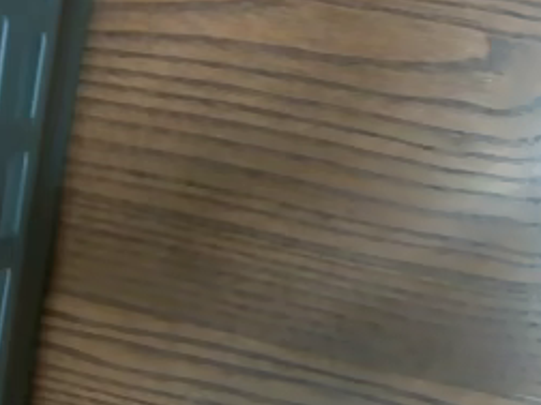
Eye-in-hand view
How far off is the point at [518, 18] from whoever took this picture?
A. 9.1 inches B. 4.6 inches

A

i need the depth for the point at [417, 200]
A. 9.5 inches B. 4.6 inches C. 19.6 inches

A

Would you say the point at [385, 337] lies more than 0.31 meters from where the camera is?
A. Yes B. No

B

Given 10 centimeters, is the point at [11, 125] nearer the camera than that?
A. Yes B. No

B

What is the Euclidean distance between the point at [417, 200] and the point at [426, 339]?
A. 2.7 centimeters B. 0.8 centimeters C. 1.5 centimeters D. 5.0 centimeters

D

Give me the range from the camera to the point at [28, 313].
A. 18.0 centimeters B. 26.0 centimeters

B

